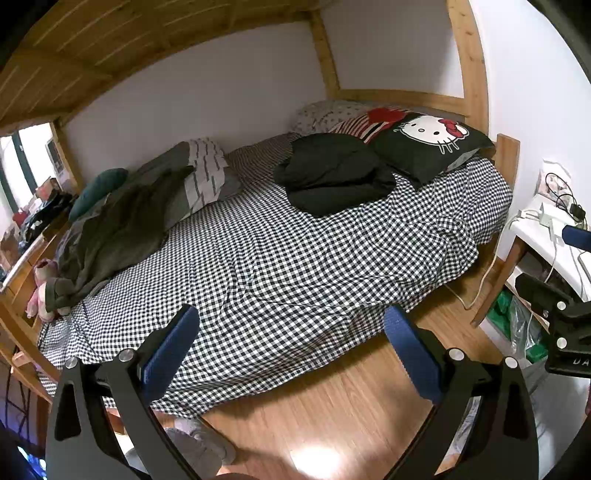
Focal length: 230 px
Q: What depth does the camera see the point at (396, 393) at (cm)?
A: About 64.0 cm.
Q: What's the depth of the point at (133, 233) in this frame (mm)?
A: Estimated at 712 mm.
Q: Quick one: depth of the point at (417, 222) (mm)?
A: 564 mm or so.
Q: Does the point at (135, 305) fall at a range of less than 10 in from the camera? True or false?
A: False
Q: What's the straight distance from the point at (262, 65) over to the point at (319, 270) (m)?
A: About 1.565 m.
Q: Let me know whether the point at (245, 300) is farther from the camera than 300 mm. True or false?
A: True
